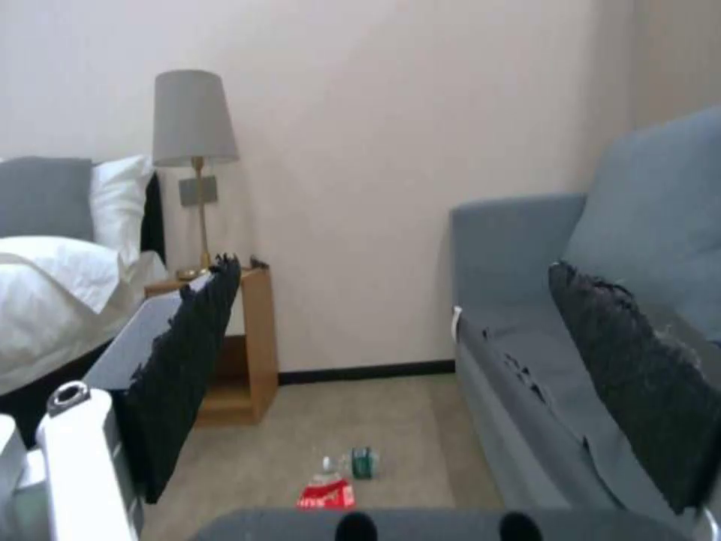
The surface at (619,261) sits 102.8 centimeters from the camera.
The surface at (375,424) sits 134.0 centimeters from the camera.
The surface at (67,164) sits 143.7 centimeters from the camera.
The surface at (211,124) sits 137.5 centimeters from the camera.
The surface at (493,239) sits 144.4 centimeters from the camera.
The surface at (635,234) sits 100.1 centimeters from the camera.
